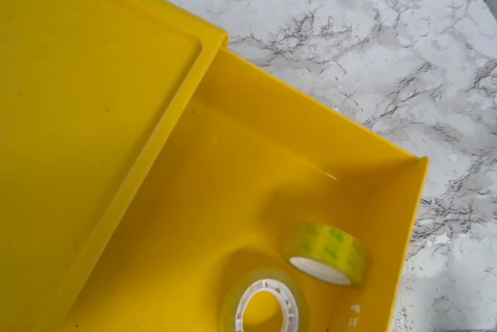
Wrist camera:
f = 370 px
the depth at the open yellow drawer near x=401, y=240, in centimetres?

18 centimetres

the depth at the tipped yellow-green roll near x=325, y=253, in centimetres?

19 centimetres

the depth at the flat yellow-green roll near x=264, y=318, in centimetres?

20 centimetres

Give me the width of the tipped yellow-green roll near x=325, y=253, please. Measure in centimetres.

3 centimetres

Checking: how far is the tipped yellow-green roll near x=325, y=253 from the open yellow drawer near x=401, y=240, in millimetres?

38 millimetres

